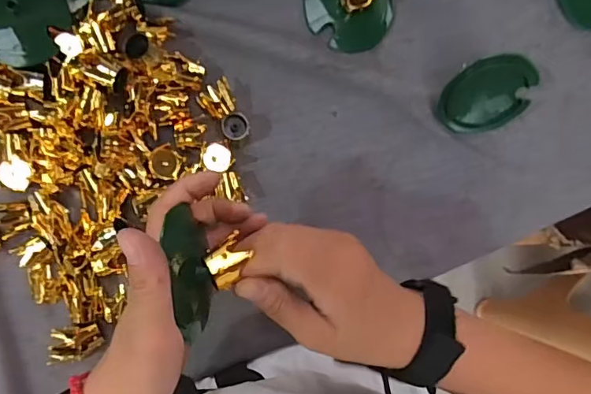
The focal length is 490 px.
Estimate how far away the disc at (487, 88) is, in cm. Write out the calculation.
Opposite edges: (436, 118), (537, 68)
Physical size ~ 9.3 cm
Size in the image = sqrt((537 - 436)**2 + (118 - 68)**2) = 113 px
Distance from the camera = focal length * physical size / size in the image = 490 * 9.3 / 113 = 40.3 cm
